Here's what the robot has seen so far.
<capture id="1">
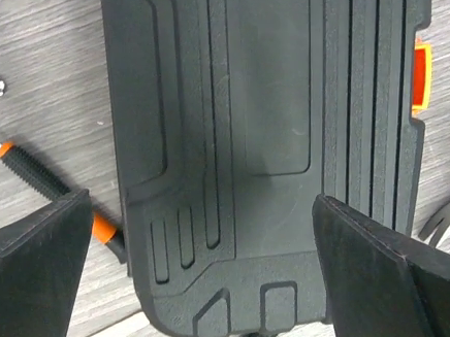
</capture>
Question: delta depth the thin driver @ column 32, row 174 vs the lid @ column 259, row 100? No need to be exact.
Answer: 47mm

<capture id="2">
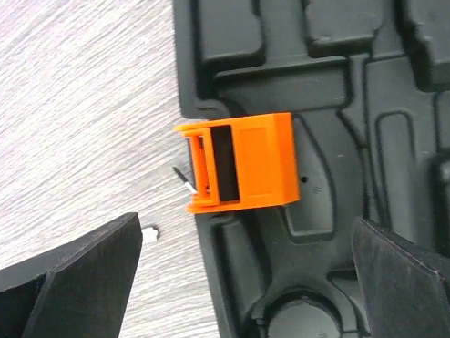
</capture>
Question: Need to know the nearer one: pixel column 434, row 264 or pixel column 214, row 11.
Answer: Pixel column 434, row 264

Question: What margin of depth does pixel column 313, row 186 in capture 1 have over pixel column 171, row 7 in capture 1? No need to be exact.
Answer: 28mm

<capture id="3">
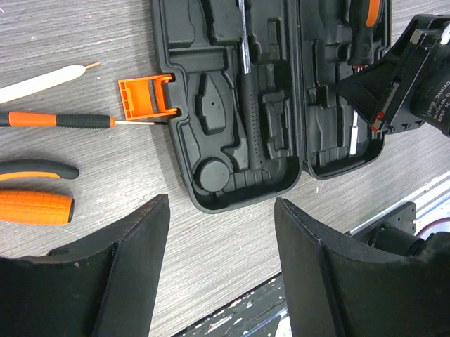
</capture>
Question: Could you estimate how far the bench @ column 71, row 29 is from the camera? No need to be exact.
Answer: 229mm

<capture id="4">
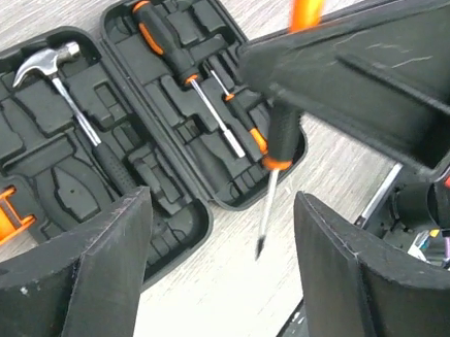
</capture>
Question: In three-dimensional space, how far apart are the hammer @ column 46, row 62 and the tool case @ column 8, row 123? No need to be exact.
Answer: 69mm

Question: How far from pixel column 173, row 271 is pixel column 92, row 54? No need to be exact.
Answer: 238mm

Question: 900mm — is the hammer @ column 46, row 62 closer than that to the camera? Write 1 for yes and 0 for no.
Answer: 1

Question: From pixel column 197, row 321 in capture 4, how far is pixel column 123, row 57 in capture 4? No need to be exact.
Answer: 282mm

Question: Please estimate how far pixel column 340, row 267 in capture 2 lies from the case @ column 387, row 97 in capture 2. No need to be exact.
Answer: 82mm

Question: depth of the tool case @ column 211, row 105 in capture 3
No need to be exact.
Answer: 276mm

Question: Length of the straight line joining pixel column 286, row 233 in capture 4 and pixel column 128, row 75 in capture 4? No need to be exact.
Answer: 253mm

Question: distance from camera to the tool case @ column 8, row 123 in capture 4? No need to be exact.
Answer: 365mm

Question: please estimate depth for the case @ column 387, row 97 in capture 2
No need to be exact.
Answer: 159mm

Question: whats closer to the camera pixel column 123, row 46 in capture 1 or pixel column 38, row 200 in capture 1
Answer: Pixel column 123, row 46 in capture 1

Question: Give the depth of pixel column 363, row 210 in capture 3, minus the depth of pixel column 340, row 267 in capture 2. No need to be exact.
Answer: 286mm

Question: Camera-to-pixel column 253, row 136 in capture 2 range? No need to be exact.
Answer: 141mm

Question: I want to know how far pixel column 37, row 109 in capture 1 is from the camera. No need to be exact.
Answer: 220mm

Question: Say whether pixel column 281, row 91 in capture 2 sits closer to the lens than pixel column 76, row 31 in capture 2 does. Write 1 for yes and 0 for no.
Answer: 1

